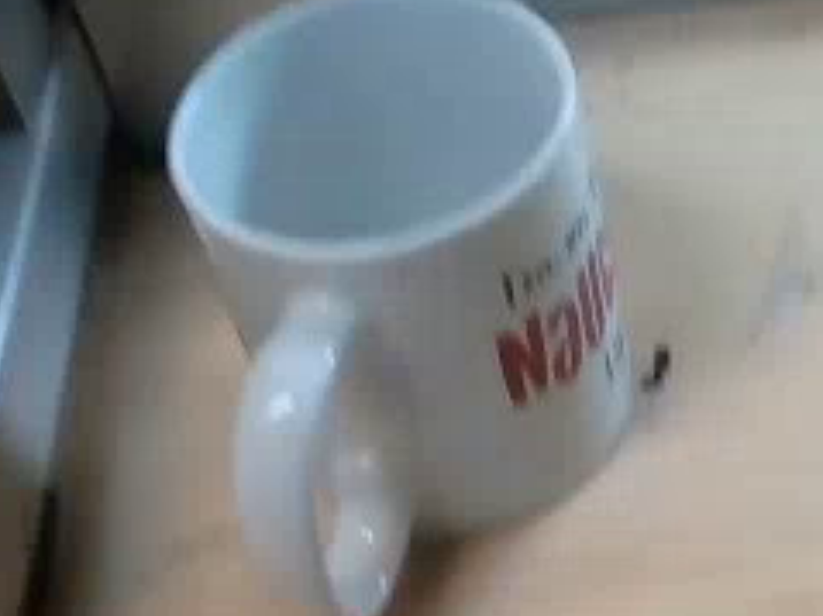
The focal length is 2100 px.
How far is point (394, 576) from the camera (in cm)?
44.1
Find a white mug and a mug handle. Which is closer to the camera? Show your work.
White mug: pixel (383, 156), depth ≈ 47.3 cm
Mug handle: pixel (297, 445), depth ≈ 38.6 cm
Compare the depths: 38.6 < 47.3
Closer: mug handle
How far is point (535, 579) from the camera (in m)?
0.454
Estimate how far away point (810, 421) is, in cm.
47.7
